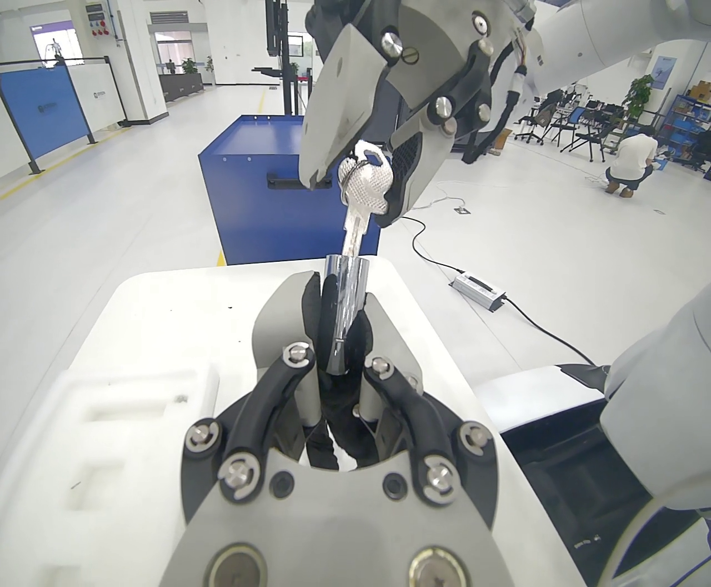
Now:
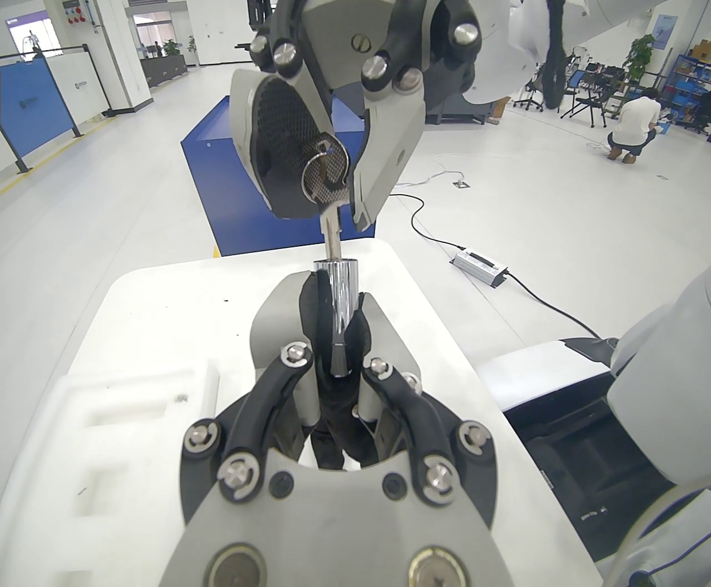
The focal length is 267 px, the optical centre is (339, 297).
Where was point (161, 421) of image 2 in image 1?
[160, 420]
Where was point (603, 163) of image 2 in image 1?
[601, 196]
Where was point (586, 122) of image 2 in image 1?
[585, 157]
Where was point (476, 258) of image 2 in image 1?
[475, 282]
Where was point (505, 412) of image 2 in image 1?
[501, 434]
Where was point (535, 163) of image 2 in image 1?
[534, 194]
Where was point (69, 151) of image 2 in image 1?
[82, 156]
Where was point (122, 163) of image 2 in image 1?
[134, 172]
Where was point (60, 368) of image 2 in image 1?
[54, 368]
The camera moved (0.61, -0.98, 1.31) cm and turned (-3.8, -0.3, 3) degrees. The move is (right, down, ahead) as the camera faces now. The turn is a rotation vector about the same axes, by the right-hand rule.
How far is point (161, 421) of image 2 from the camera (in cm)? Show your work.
Match in image 1: (160, 420)
Lens distortion: small
Without the rotation = (160, 420) rotated by (3.8, 0.3, -3) degrees = (173, 408)
Shift in y = 408 - 421 = -13 px
Pixels from centre = 408 - 297 = 111 px
Depth = (focal length * move down - pixels from centre * move ahead) / shift = (267 * (-0.98) - 111 * 1.31) / (-13) = (-261.66 - 145.41) / (-13) = -407.07 / (-13) = 31.3 cm
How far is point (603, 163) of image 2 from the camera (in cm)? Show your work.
Match in image 1: (601, 196)
Lens distortion: too large to triangulate
Depth by eye ≈ 286.5 cm
